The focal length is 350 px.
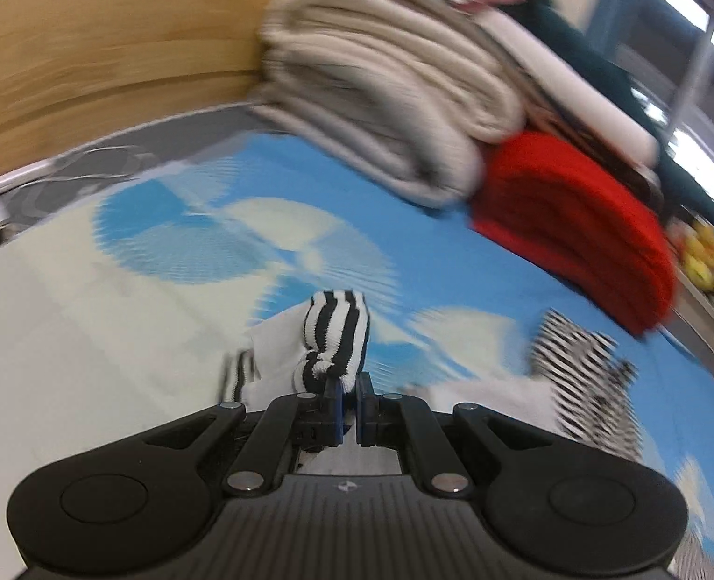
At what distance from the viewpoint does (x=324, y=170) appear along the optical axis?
2.155 ft

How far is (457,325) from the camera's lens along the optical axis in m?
0.45

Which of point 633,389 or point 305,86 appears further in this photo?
point 305,86

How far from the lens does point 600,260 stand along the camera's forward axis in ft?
1.98

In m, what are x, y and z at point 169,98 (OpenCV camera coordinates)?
(-0.396, -0.410, 0.581)

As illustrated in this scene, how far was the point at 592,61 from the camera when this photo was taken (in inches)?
21.81

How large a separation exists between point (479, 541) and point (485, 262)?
62.4 centimetres

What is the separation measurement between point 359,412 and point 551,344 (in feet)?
1.52

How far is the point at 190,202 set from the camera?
18.02 inches

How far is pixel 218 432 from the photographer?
75 millimetres

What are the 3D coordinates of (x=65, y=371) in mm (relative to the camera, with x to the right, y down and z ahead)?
(-269, 75, 231)

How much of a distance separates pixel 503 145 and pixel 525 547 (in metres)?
0.76

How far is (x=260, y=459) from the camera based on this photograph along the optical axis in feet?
0.21

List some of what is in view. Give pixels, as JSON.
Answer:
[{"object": "striped sleeve", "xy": [333, 339]}]

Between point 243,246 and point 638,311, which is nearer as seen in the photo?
point 243,246

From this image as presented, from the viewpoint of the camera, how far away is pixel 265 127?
0.71 metres

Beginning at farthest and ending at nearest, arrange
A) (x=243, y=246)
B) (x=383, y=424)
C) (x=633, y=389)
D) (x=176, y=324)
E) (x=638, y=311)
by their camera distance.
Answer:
(x=638, y=311)
(x=633, y=389)
(x=243, y=246)
(x=176, y=324)
(x=383, y=424)

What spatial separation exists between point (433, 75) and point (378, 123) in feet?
0.51
